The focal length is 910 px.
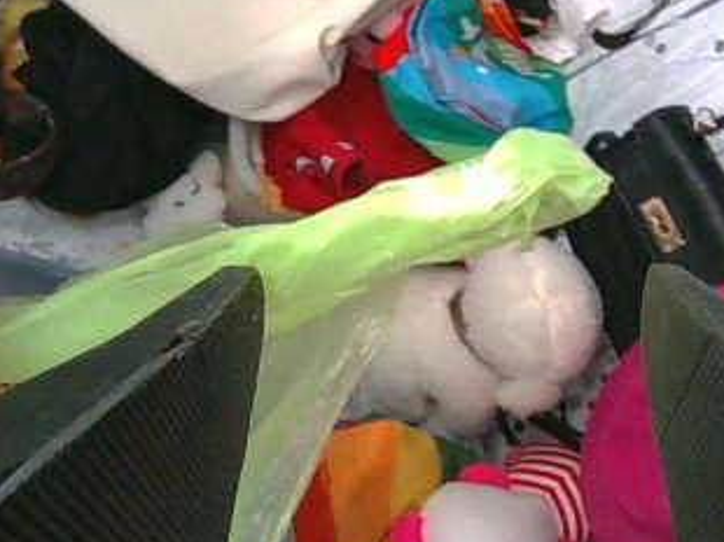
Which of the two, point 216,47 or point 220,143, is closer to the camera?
point 216,47

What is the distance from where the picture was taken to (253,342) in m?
0.146

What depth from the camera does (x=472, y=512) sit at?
2.264ft

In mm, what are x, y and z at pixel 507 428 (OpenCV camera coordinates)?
(140, 149, 879)

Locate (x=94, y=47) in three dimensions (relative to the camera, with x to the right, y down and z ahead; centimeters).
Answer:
(-20.6, -17.3, 70.9)

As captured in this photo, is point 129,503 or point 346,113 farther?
point 346,113

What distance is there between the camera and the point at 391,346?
0.779 metres

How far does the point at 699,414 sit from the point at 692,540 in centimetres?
1.9

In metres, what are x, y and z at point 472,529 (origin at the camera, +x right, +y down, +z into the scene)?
(0.082, 0.186, 0.677)

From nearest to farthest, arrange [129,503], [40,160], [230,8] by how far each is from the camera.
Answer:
1. [129,503]
2. [40,160]
3. [230,8]

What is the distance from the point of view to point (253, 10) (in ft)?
2.349

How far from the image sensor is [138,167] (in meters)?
0.715

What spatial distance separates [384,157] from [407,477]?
0.838 ft

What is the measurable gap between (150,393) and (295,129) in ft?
2.037

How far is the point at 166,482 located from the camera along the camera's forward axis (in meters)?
0.106

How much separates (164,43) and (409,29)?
0.193m

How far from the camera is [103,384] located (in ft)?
0.325

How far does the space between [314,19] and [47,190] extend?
0.766ft

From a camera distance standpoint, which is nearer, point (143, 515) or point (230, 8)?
point (143, 515)

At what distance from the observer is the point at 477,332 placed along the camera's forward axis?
720 mm

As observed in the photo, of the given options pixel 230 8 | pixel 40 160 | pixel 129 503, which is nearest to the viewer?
pixel 129 503

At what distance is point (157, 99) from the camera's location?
2.354 ft

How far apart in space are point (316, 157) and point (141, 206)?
0.510 ft
